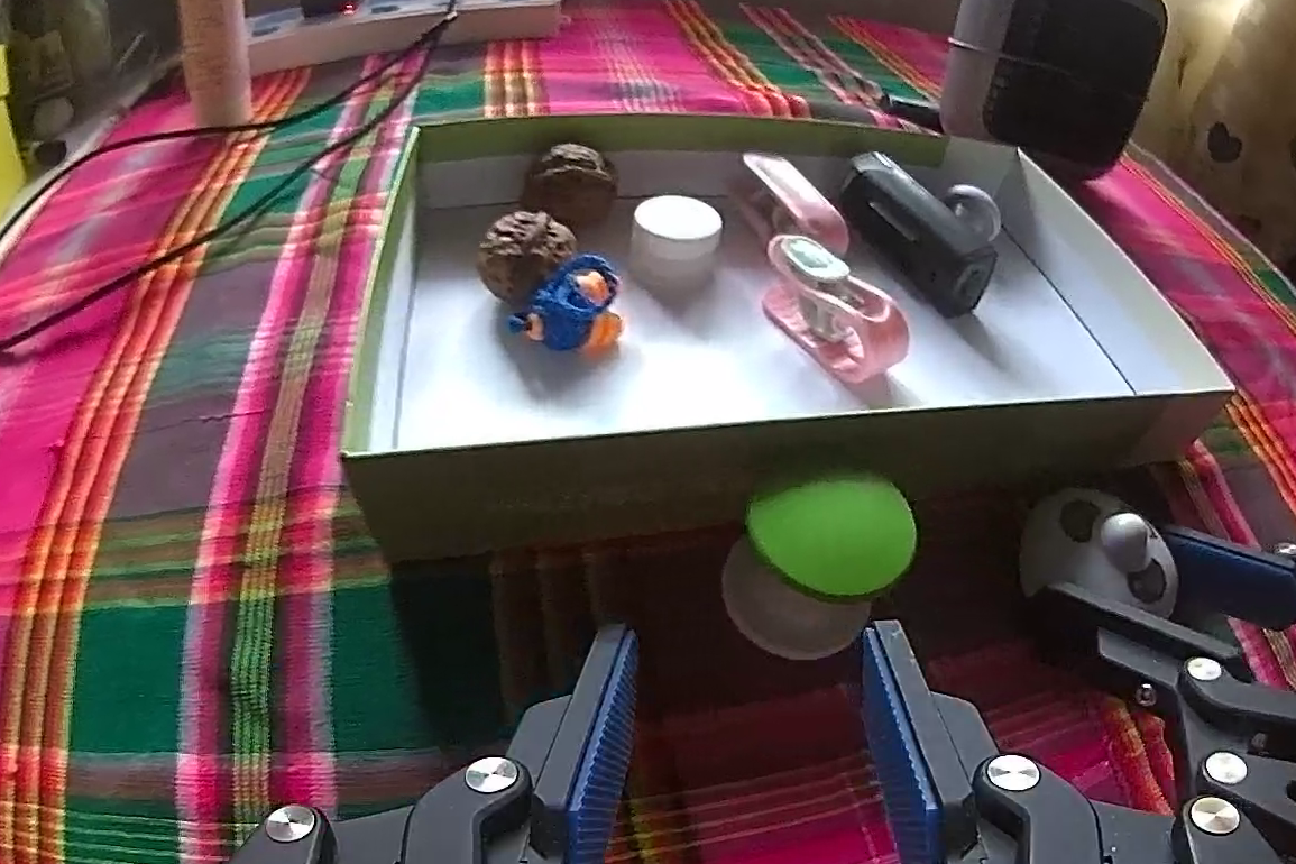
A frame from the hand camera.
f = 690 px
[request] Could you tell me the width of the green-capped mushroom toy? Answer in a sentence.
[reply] A grasp on the green-capped mushroom toy requires a jaw opening of about 0.028m.
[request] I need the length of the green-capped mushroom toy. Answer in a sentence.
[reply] Measured along its longest side, the green-capped mushroom toy is about 0.043m.
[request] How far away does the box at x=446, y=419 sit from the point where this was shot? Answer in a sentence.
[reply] The box at x=446, y=419 sits 0.162m from the camera.
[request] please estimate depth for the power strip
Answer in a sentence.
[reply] The power strip lies at roughly 0.332m from the camera.
